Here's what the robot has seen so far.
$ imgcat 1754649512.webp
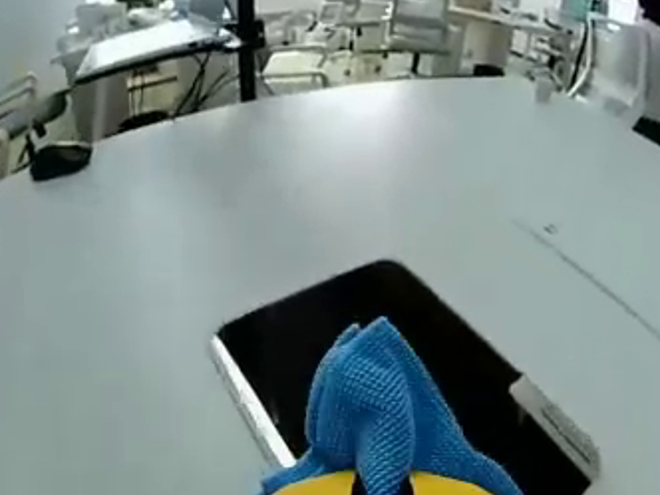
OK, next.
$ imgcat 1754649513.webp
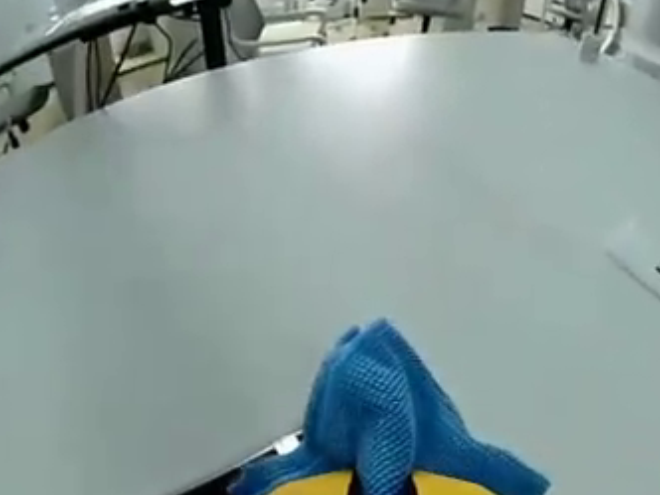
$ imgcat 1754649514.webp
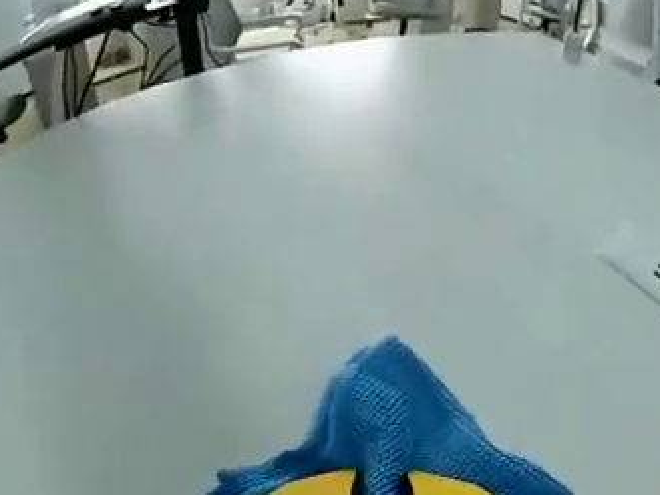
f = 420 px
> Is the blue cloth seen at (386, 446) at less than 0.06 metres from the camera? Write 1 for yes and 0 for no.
0
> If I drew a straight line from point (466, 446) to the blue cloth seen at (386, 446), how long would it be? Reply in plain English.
Roughly 0.025 metres.
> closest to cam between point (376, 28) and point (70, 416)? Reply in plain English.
Point (70, 416), by the look of it.
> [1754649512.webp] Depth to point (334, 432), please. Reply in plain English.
The camera is 0.117 metres from point (334, 432).
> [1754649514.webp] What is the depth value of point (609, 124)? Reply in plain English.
The camera is 0.382 metres from point (609, 124).
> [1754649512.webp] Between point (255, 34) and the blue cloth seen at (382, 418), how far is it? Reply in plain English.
~0.864 metres
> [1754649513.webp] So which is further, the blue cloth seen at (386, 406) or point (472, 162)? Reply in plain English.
point (472, 162)
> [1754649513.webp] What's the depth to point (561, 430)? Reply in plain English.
Estimated at 0.141 metres.
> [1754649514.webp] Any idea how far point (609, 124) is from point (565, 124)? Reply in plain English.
It's about 0.078 metres.
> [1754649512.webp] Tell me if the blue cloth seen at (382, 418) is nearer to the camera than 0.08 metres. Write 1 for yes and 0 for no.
0
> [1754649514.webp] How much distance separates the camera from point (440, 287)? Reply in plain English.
0.200 metres.
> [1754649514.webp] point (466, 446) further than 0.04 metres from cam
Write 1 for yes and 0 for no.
1
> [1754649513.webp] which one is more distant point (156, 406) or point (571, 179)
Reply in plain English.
Looks like point (571, 179).
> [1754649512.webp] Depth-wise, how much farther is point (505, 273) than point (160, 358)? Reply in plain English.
Around 0.080 metres, I think.
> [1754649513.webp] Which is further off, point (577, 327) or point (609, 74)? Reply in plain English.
Point (609, 74) is further away.
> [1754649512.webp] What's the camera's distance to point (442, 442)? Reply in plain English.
It's roughly 0.113 metres from the lens.
